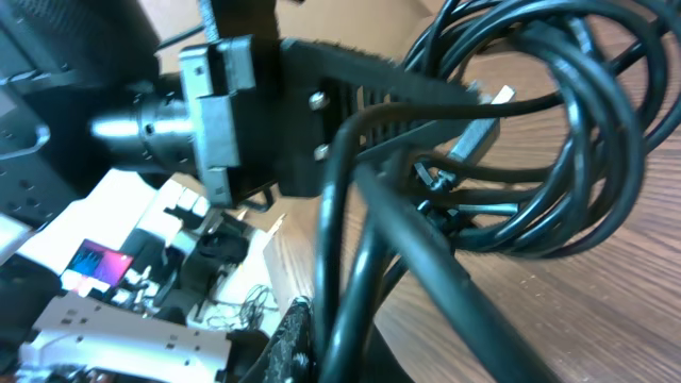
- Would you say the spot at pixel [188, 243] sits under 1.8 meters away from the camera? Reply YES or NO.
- NO.
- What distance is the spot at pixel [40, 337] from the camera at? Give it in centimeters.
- Approx. 32.9 centimeters.
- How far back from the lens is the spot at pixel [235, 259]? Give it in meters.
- Approx. 3.615 meters.
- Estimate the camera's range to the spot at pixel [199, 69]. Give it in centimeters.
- Approx. 12.4 centimeters.
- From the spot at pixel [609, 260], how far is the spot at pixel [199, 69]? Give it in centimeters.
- Approx. 36.0 centimeters.
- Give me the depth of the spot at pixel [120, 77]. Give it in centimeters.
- Approx. 16.7 centimeters.
